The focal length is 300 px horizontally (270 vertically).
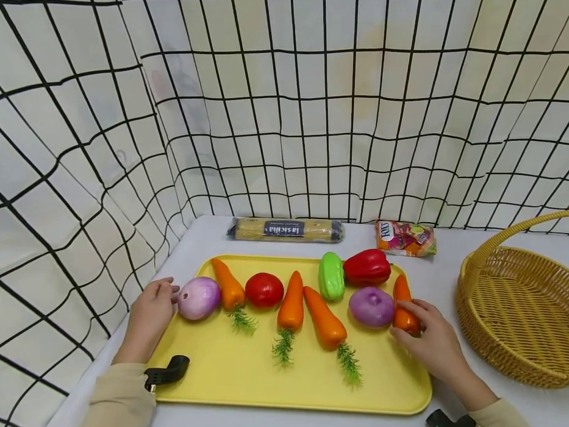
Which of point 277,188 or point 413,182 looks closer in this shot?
point 413,182

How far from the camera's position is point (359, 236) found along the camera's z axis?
0.688 m

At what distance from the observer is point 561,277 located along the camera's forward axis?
49.2 cm

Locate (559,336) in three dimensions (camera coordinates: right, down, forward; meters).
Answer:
(0.471, 0.236, 0.449)

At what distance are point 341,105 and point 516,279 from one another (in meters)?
0.533

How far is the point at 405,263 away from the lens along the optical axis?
631mm

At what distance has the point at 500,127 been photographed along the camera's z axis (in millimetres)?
520

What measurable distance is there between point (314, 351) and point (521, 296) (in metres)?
0.424

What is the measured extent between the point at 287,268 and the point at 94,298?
317mm

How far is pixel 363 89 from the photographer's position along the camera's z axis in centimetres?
54.9

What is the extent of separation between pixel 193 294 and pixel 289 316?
0.165 meters

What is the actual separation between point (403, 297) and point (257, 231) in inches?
14.00

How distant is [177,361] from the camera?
1.530ft

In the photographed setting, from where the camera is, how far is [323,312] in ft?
1.670

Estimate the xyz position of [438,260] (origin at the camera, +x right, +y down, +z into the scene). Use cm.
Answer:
(34.7, 11.9, 63.0)

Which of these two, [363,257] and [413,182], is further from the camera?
[413,182]

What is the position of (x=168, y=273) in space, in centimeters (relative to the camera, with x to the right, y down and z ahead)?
(-23.1, 13.5, 64.1)

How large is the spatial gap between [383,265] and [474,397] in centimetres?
26.1

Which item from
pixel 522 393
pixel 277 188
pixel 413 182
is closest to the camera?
pixel 522 393

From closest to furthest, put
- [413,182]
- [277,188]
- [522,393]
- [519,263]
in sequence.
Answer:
1. [522,393]
2. [519,263]
3. [413,182]
4. [277,188]

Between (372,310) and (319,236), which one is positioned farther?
(319,236)

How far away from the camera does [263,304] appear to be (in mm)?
538

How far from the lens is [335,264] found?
1.885 feet
